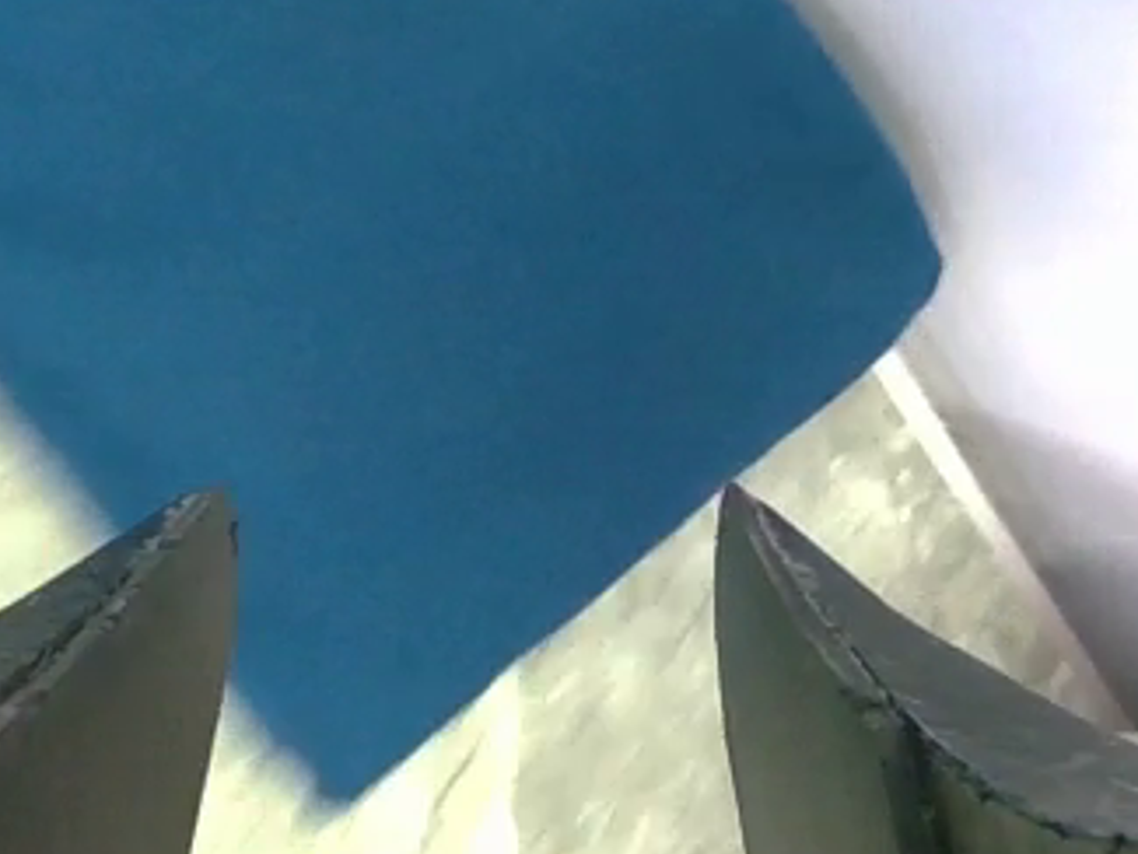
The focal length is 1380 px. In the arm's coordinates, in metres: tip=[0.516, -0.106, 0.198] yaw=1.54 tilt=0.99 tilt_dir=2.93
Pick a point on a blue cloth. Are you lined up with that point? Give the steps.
Blue cloth: pixel (376, 166)
Where the gripper would land if lowered straight down: (310, 510)
Gap right in the image ≈ 0.014 m
Gap up in the image ≈ 0.077 m
Image right, in the arm's axes = (cos(yaw), sin(yaw)) = (cos(1.54), sin(1.54)) = (0.031, 1.000)
Image up, in the arm's axes = (-sin(yaw), cos(yaw)) = (-1.000, 0.031)
Move = gap right × image right + gap up × image up = 0.014 × (0.031, 1.000) + 0.077 × (-1.000, 0.031) = (-0.077, 0.016) m
New position = tip + move = (0.516, -0.106) + (-0.077, 0.016) = (0.439, -0.090) m
Length of the move = √((-0.077)² + 0.016²) = 0.079 m
Lined up (within 0.02 m)? 0.079 ≥ 0.02, so no
